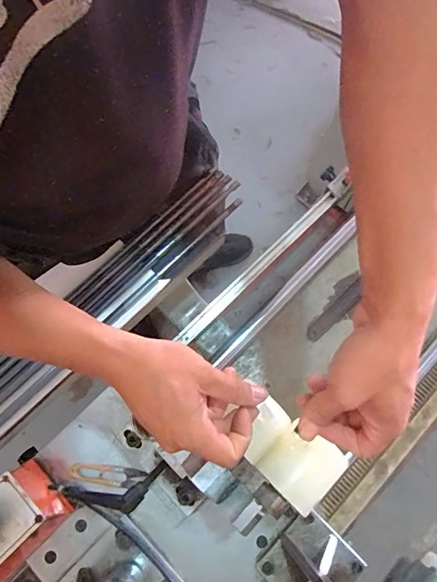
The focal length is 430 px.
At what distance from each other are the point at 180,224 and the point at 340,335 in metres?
0.33

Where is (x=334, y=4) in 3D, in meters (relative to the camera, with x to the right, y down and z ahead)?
(0.450, -1.117, 1.666)

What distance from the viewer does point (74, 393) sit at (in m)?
1.30

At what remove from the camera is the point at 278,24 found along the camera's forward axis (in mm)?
1760

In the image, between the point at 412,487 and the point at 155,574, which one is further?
the point at 412,487

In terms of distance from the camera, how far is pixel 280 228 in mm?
1565

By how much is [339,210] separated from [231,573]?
1.11m

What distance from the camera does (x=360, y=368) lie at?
0.32 m

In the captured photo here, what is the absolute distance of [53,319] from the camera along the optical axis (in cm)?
36.3

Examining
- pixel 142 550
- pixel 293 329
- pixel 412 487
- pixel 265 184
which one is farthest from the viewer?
pixel 265 184

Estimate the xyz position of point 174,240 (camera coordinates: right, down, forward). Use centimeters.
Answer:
(-6.7, -7.7, 65.7)

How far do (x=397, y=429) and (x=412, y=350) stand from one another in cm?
6.7

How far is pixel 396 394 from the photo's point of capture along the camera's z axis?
32.0 centimetres

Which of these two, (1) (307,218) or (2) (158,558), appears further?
(1) (307,218)

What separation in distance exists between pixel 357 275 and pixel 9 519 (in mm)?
608

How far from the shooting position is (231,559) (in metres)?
0.55

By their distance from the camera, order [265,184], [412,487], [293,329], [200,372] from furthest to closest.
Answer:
[265,184] → [412,487] → [293,329] → [200,372]

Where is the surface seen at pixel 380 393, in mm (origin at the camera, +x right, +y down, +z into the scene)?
(121, 77, 321)

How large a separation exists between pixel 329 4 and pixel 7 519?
1.93 meters

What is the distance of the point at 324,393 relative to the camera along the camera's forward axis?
0.35 meters

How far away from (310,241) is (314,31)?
2.978ft

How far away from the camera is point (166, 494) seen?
1.838 ft

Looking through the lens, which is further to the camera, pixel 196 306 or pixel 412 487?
pixel 412 487
